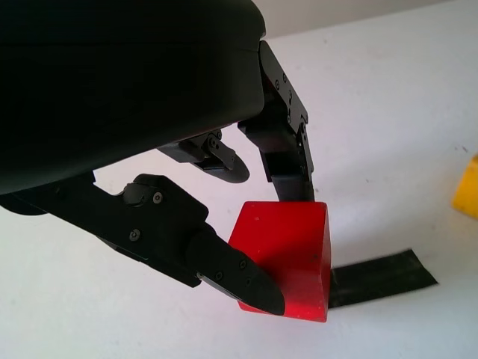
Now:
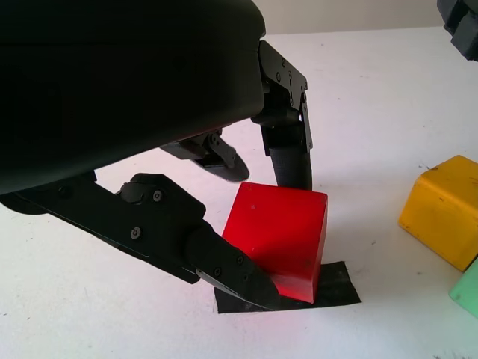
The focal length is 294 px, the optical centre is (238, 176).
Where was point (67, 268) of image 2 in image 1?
[156, 294]
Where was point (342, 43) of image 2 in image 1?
[349, 34]
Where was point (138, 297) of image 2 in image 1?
[230, 309]
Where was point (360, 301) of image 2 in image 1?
[434, 282]
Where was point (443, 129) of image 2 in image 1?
[470, 105]
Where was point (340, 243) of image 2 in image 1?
[401, 232]
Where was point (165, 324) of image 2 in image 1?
[262, 330]
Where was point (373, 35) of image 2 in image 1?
[378, 20]
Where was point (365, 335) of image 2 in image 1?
[448, 313]
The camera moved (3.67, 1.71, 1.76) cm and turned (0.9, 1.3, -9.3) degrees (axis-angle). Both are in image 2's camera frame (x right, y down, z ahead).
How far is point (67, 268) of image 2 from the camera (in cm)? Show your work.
Match in image 1: (156, 294)
Lens distortion: small
Corrected for the turn = (156, 294) rotated by (-0.9, -1.3, 9.3) degrees = (130, 285)
Shift in x = 130 - 67 = 63 px
Pixels from centre = 130 - 238 = -108 px
Depth = (focal length * move right - pixels from centre * move ahead) / shift = (294 * 3.67 - (-108) * 1.76) / 63 = (1078.98 - (-190.08)) / 63 = 1269.06 / 63 = 20.1 cm
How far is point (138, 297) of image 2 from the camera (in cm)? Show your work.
Match in image 1: (230, 309)
Lens distortion: small
Corrected for the turn = (230, 309) rotated by (-0.9, -1.3, 9.3) degrees = (201, 311)
Shift in x = 201 - 138 = 63 px
Pixels from centre = 201 - 238 = -37 px
Depth = (focal length * move right - pixels from centre * move ahead) / shift = (294 * 3.67 - (-37) * 1.76) / 63 = (1078.98 - (-65.12)) / 63 = 1144.1 / 63 = 18.2 cm
